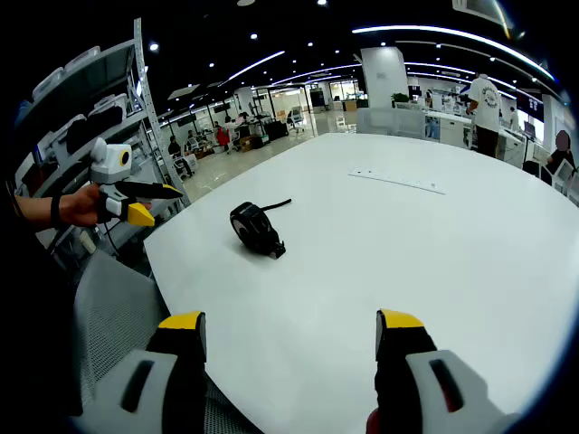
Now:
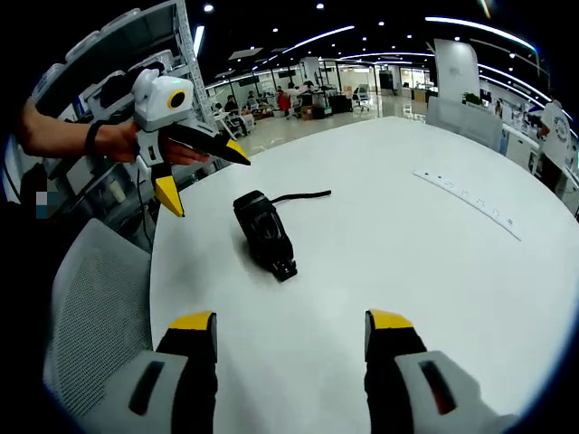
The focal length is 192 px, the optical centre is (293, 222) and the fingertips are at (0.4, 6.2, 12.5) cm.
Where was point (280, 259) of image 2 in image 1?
[272, 245]
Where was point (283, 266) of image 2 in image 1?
[275, 247]
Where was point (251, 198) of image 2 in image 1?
[244, 206]
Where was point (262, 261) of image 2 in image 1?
[260, 248]
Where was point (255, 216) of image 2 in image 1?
[251, 216]
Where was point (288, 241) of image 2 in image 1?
[275, 233]
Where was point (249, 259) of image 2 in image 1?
[246, 253]
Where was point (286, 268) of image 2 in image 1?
[278, 248]
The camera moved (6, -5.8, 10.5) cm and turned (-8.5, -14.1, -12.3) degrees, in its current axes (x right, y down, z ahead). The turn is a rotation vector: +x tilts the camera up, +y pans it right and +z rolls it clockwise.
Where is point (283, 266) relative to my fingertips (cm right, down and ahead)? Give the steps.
In image 1: (275, 247)
Lens distortion: small
Without the rotation = (275, 247) rotated by (8.5, 14.1, 12.3) degrees = (320, 219)
Parallax in y = 219 - 266 = -47 px
Pixels from centre = 219 - 222 = -3 px
Depth = (focal length × move down - pixels from centre × move ahead) / parallax = (192 × (-5.8) - (-3) × 10.5) / (-47) = (-1113.6 - (-31.5)) / (-47) = -1082.1 / (-47) = 23.0 cm
Right of the camera = (x - centre x) × depth / focal length = (283 - 293) × 23.0 / 192 = -1.2 cm
Down from the camera = (y - centre y) × depth / focal length = (266 - 222) × 23.0 / 192 = 5.3 cm
Offset = (right, down, depth) - fingertips = (-1.2, 5.3, 23.0) - (0.4, 6.2, 12.5) = (-1.6, -0.9, 10.5) cm
Between the fingers? no
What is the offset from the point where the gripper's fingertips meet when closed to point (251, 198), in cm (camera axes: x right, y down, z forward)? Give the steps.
In image 1: (244, 206)
Lens distortion: small
Without the rotation = (244, 206) rotated by (8.5, 14.1, 12.3) degrees = (299, 173)
Parallax in x = 299 - 251 = 48 px
Pixels from centre = 299 - 293 = 6 px
Depth = (focal length × move right - pixels from centre × move ahead) / parallax = (192 × 6 - 6 × 10.5) / 48 = (1152 - 63) / 48 = 1089 / 48 = 22.7 cm
Right of the camera ≈ -5.0 cm
Down from the camera ≈ -3.0 cm
Offset = (right, down, depth) - fingertips = (-5.0, -3.0, 22.7) - (0.4, 6.2, 12.5) = (-5.4, -9.2, 10.2) cm
Between the fingers? no
